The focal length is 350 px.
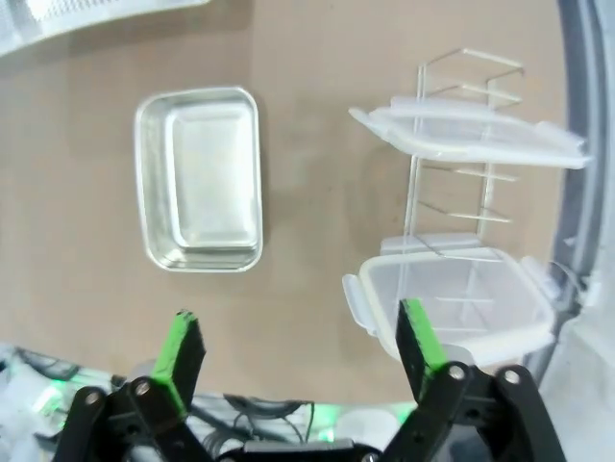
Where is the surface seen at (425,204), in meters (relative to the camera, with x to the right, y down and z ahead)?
(0.132, -0.038, 0.375)

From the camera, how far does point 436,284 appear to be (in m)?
0.331

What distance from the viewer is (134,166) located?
0.378m

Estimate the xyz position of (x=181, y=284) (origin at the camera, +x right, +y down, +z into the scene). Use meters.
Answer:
(-0.157, 0.057, 0.416)

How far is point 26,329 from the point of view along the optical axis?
0.456 meters

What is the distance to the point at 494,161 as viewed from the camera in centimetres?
19.5

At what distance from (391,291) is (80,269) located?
40.9 cm

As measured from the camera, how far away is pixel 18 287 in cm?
43.4

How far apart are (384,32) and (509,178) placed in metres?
0.220

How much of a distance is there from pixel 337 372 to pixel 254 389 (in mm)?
120

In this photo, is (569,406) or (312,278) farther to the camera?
(569,406)

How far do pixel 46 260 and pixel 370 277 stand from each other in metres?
0.456

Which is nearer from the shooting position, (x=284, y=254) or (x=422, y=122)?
(x=422, y=122)

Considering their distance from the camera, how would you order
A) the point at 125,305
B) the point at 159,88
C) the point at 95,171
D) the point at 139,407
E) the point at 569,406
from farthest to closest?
the point at 569,406 → the point at 125,305 → the point at 95,171 → the point at 159,88 → the point at 139,407

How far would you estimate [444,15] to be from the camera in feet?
1.046

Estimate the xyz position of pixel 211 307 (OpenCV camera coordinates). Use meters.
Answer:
(-0.119, 0.086, 0.422)

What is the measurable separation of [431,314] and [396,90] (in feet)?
0.762

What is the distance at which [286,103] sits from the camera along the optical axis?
0.355 metres

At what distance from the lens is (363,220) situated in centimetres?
38.5

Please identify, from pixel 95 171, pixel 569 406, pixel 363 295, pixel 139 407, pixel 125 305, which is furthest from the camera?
pixel 569 406

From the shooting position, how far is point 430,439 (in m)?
0.068

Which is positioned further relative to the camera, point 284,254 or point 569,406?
point 569,406

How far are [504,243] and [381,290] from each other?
191 millimetres
